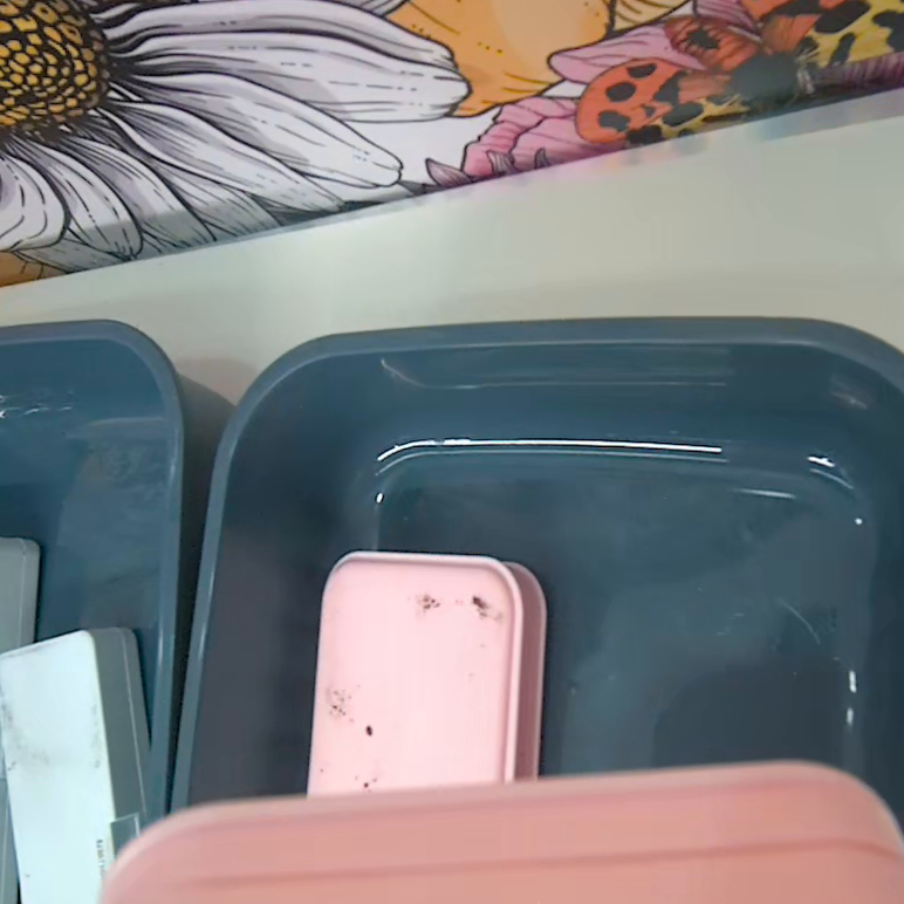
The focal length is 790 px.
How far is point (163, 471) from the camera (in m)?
0.395
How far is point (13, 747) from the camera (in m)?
0.382
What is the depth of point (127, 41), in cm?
28.9
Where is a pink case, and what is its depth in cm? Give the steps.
Position in the image: (433, 627)
Opposite edges: (317, 671), (539, 683)
Size in pixels = √((539 - 317)² + (683 - 671)²) = 222 px
Real size ≈ 9.1 cm
Distance = focal length × real size / size in pixels = 790 × 9.1 / 222 = 32.4 cm
